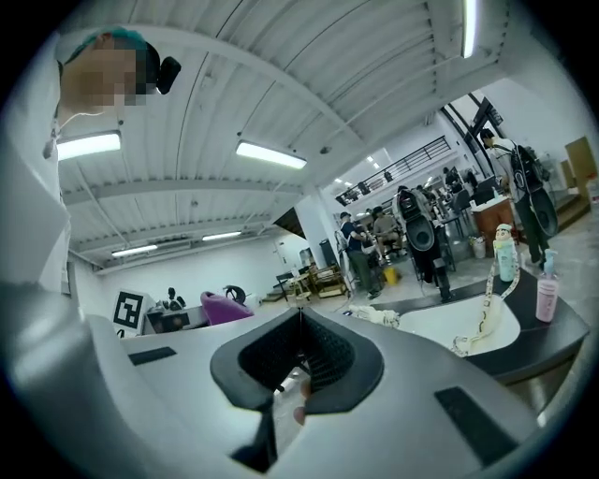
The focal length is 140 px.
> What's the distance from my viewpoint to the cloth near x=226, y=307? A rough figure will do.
0.18 m
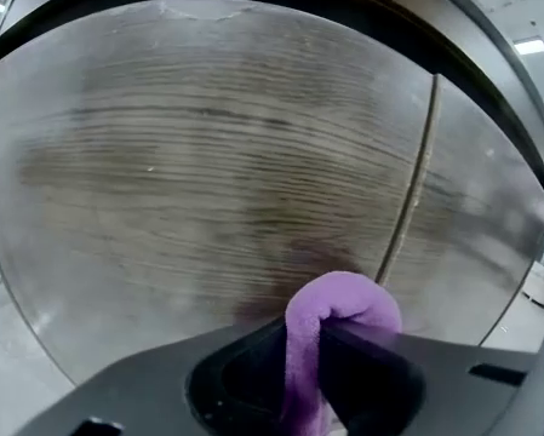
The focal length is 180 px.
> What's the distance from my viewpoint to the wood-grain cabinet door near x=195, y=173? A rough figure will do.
0.08 m
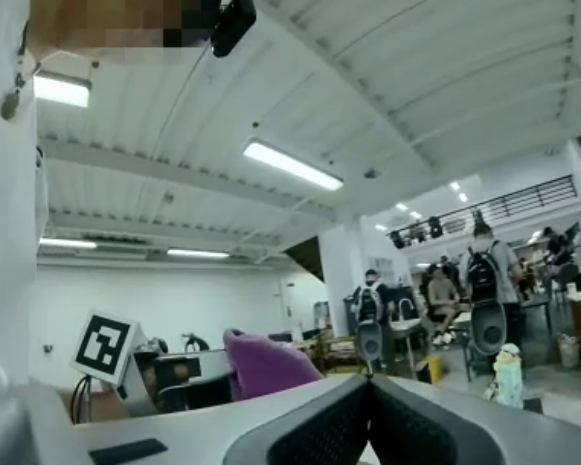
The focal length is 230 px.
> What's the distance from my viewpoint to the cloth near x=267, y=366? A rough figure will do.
0.21 m
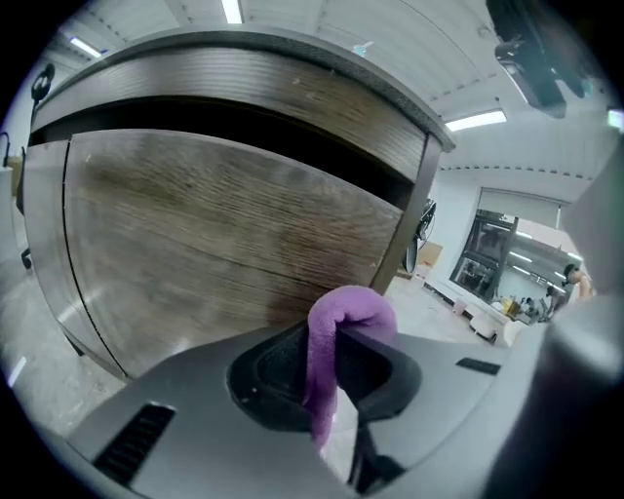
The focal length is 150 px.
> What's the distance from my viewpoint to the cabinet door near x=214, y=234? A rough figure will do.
0.08 m
